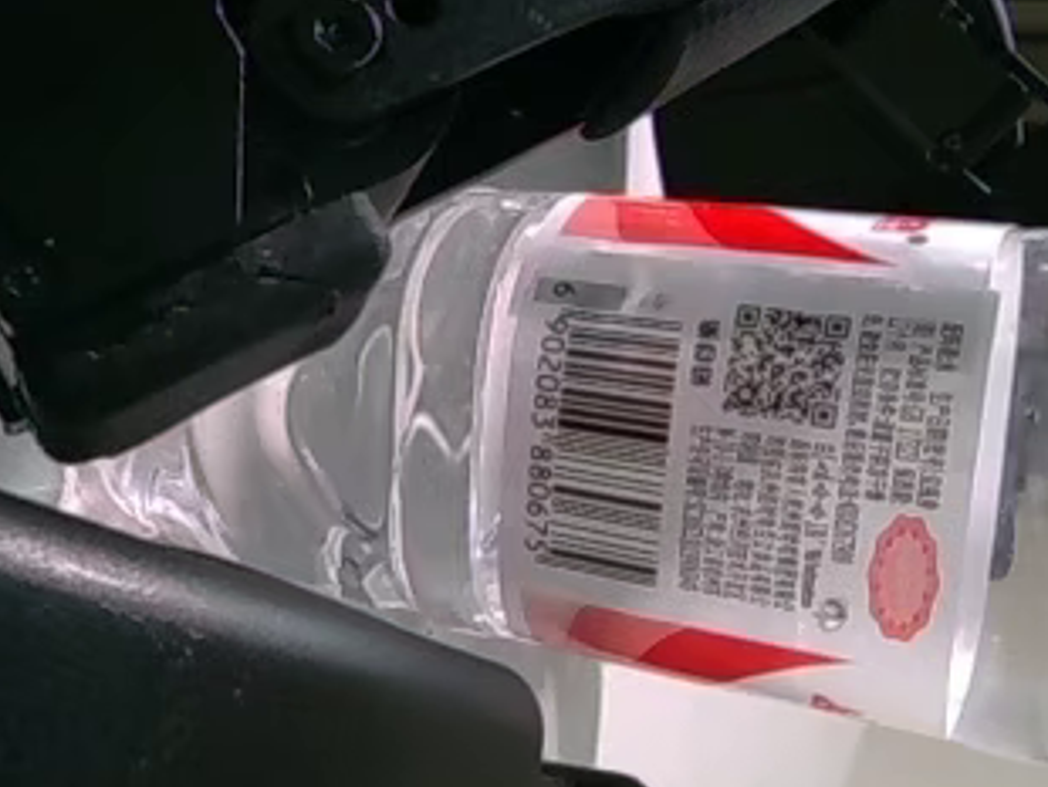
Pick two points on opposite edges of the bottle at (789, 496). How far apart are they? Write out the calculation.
Actual span ~ 4.6 cm
Endpoints: (774, 689), (812, 215)
Span in the image = sqrt((812 - 774)**2 + (689 - 215)**2) = 476 px
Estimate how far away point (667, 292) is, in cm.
12.6
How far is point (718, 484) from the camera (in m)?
0.12
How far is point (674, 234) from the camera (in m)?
0.13
